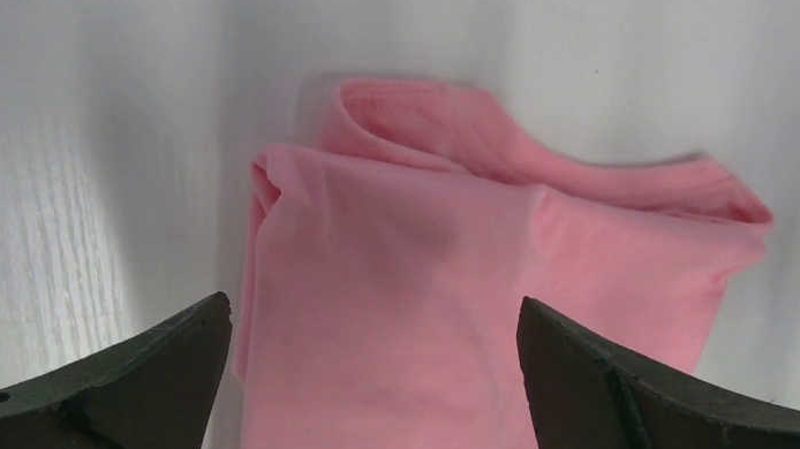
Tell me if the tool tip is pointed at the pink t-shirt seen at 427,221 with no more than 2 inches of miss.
yes
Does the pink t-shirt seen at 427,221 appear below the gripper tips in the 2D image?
no
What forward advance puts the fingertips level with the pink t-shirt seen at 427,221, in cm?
4.1 centimeters
